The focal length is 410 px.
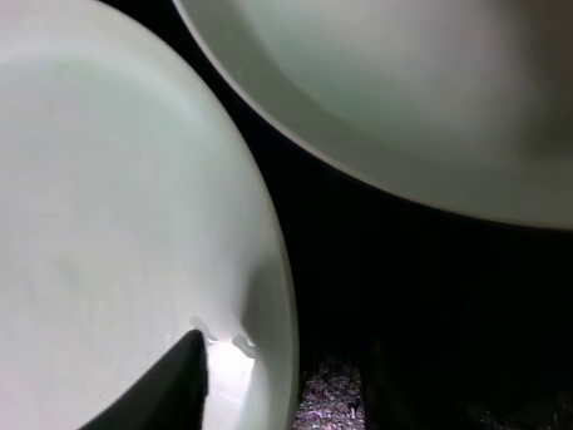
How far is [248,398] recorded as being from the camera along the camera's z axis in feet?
0.325

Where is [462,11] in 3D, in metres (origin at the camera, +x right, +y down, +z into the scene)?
(0.040, -0.046, 0.092)

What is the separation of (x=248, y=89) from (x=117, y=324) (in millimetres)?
74

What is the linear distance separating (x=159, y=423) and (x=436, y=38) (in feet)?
0.315

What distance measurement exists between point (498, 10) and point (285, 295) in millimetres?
79

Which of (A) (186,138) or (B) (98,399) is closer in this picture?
(A) (186,138)

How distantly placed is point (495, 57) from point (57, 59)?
0.112 m

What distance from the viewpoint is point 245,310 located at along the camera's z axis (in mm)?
98

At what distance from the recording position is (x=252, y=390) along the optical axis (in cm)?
9.9

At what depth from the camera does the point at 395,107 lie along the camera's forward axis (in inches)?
3.74

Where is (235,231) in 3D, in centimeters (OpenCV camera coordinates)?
(-1.2, 0.4, 9.6)

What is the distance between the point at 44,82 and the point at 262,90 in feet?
0.221

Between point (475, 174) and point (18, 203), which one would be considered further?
point (18, 203)

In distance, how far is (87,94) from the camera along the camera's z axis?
0.358ft

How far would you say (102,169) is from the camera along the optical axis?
0.110 metres

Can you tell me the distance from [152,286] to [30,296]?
45mm

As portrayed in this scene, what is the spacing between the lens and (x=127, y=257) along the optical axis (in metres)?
0.110

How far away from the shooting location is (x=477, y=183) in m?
0.085

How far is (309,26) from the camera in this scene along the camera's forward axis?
0.100 meters

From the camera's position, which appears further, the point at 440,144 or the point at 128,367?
the point at 128,367

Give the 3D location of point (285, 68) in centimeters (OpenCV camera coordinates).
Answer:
(0.0, -3.6, 9.9)
